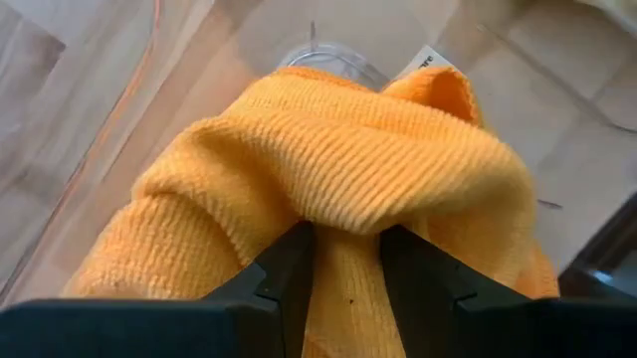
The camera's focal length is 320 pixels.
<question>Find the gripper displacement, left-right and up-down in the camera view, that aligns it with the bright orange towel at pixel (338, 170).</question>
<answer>0.2 in to the left and 1.2 in up.</answer>
